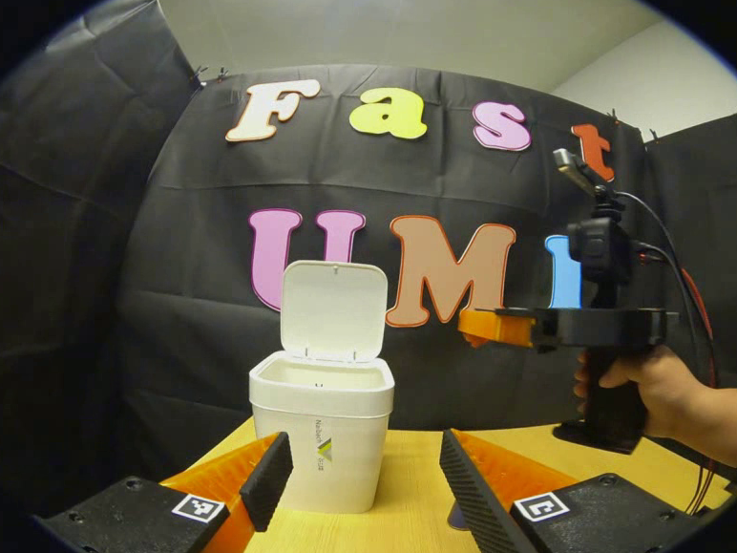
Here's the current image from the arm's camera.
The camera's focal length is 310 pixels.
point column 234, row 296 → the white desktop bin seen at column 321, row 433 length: 0.53 m
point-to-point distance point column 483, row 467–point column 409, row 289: 0.62 m
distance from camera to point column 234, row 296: 0.73 m
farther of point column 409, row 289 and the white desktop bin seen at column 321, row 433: Point column 409, row 289
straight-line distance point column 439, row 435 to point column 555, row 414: 0.37 m
